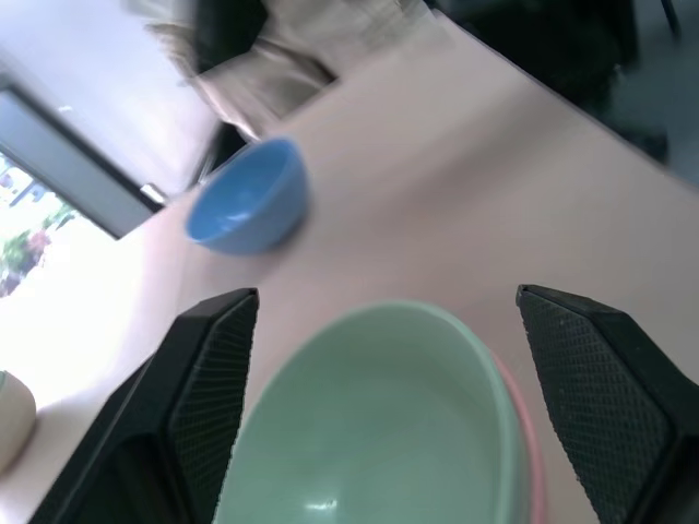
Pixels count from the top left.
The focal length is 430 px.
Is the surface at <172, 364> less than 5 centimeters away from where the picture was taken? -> no
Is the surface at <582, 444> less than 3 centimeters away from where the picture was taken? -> no
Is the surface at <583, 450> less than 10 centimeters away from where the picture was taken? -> yes
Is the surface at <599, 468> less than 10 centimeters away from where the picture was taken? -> yes
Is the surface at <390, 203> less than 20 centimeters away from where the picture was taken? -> no
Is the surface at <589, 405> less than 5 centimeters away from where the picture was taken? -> no
